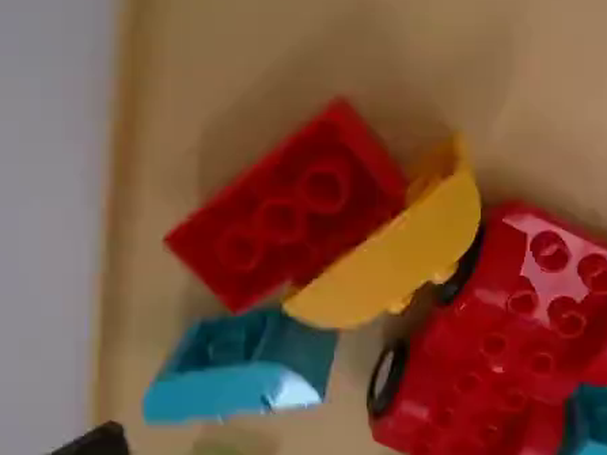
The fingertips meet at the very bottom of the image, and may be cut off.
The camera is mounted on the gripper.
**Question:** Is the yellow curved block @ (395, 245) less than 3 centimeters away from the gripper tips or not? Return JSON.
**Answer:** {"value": false}

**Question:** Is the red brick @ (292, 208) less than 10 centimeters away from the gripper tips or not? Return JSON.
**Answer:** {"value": true}

